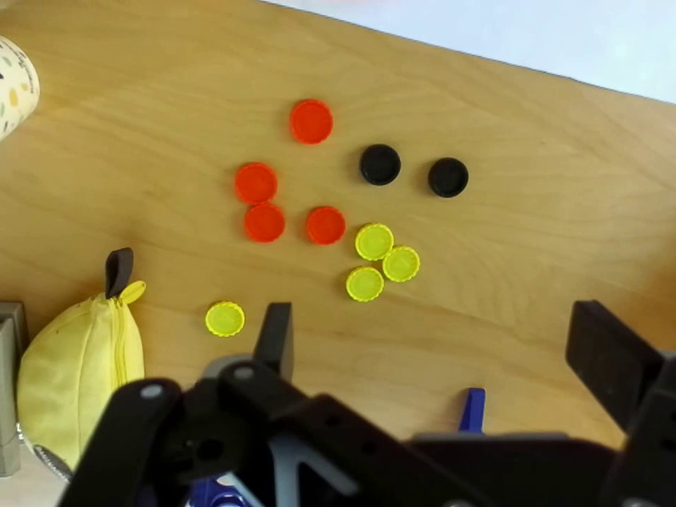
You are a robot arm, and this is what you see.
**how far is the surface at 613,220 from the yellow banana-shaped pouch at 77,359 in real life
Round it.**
approx 45 cm

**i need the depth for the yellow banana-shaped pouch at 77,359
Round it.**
39 cm from the camera.

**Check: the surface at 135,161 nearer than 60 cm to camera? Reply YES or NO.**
YES

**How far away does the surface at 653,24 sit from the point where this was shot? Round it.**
Around 38 cm.

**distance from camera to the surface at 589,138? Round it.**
41 cm, roughly.

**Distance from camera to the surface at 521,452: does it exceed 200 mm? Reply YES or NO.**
NO

